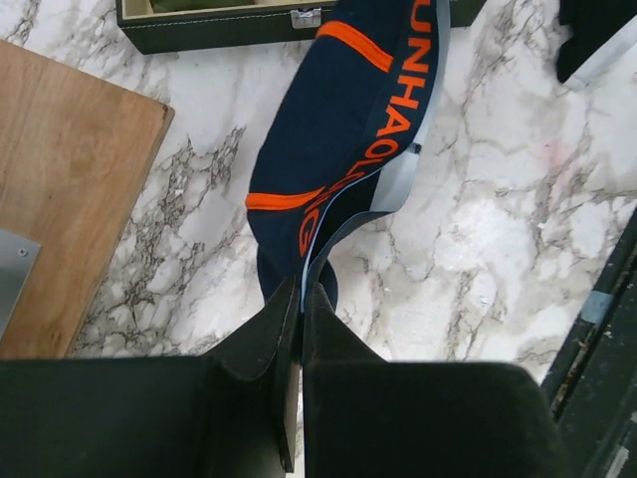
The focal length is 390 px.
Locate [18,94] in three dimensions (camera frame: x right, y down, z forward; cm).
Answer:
(-29.5, -14.6, 37.6)

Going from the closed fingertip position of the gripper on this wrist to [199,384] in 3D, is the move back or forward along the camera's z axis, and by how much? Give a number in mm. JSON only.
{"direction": "back", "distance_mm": 111}

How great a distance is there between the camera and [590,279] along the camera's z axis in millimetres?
379

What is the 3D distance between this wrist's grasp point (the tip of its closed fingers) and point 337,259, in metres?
0.233

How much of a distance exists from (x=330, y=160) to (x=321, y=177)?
11 mm

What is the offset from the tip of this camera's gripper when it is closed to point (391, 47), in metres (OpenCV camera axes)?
(0.047, -0.132, 0.074)

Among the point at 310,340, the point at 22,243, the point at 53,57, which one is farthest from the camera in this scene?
the point at 53,57

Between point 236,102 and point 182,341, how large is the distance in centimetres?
24.1

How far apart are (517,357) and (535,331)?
0.031 meters

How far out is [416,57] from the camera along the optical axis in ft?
0.703

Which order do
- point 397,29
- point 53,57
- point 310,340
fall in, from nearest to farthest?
point 310,340 → point 397,29 → point 53,57

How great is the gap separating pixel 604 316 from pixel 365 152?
0.336 m

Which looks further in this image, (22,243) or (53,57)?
(53,57)

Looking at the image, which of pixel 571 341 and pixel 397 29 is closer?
pixel 397 29

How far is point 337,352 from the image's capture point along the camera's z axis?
0.078 m

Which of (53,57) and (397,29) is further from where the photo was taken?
(53,57)

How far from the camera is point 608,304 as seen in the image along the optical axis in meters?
0.390

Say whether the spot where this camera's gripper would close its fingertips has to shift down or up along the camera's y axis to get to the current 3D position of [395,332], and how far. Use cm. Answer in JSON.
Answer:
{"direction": "down", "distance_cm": 6.6}

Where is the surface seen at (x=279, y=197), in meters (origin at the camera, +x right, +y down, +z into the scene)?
(-0.024, -0.026, 0.219)

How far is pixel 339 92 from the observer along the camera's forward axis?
22.4 centimetres

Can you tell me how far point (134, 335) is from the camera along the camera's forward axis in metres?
0.375

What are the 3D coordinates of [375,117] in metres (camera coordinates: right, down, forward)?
(0.031, -0.072, 0.220)

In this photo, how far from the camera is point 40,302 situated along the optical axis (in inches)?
14.36

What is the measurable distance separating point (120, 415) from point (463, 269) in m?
0.382

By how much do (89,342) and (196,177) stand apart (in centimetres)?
19.0

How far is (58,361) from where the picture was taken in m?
0.034

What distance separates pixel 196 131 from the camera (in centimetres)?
38.7
